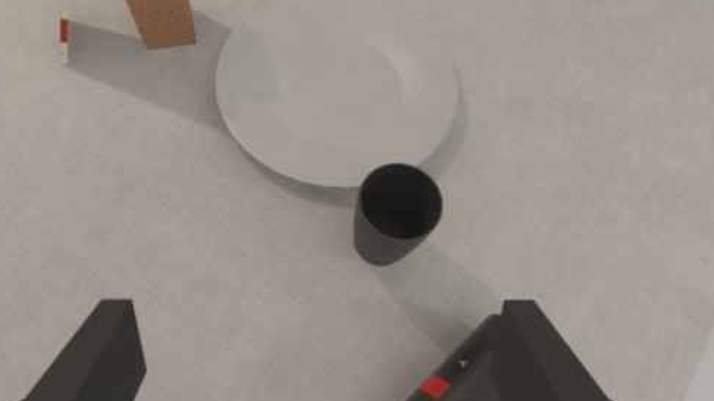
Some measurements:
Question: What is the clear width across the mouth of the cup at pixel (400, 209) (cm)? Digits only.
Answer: 5.7

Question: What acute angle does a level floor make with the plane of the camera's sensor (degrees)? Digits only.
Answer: 24

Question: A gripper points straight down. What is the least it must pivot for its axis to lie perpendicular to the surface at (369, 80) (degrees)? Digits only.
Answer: 0

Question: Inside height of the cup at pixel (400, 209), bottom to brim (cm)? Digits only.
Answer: 8.0

